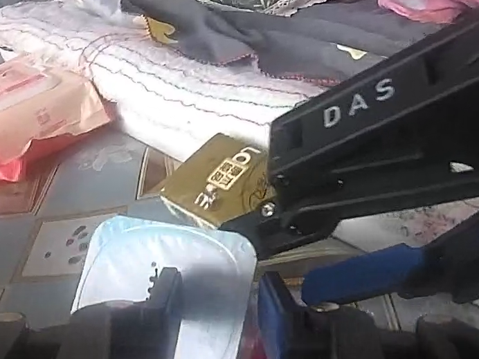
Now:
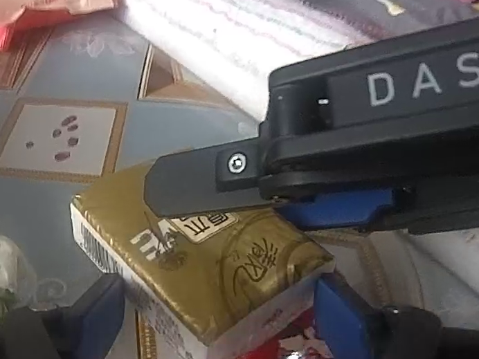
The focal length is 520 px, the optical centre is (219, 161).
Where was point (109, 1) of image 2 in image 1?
[105, 117]
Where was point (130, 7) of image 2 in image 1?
[124, 118]
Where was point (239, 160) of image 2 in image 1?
moved
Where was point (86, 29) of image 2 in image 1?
[91, 146]
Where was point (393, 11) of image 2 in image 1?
[356, 56]
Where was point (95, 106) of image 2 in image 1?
[101, 214]
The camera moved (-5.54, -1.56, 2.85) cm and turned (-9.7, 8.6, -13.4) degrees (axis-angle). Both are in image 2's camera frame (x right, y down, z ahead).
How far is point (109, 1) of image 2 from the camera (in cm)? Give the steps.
Match in image 1: (105, 117)
Lens distortion: too large to triangulate
Estimated depth: about 36.8 cm
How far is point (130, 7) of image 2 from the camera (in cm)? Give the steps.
Match in image 1: (124, 118)
Lens distortion: too large to triangulate
Estimated depth: about 36.3 cm
